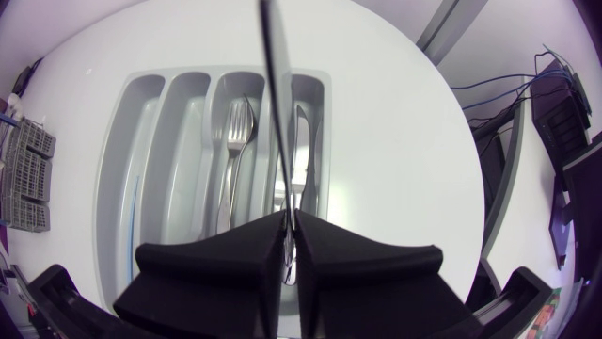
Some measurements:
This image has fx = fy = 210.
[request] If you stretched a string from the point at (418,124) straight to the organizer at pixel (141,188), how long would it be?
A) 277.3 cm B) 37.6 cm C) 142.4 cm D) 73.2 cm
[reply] B) 37.6 cm
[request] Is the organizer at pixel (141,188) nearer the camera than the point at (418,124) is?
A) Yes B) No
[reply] A) Yes
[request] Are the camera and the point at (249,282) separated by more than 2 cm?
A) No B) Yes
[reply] B) Yes
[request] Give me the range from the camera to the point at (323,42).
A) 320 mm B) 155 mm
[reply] A) 320 mm
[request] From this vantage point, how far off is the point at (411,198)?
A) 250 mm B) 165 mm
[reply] A) 250 mm
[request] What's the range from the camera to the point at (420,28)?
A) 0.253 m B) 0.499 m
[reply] B) 0.499 m
